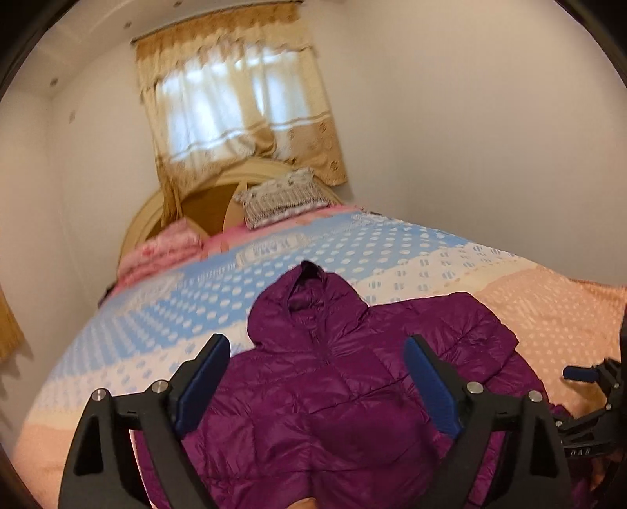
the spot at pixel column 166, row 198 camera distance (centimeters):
138.3
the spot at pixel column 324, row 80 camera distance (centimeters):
145.6
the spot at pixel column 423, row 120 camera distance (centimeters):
128.5
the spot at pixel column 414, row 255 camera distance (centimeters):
58.7
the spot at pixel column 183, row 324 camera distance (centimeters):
53.8
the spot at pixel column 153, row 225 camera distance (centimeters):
143.8
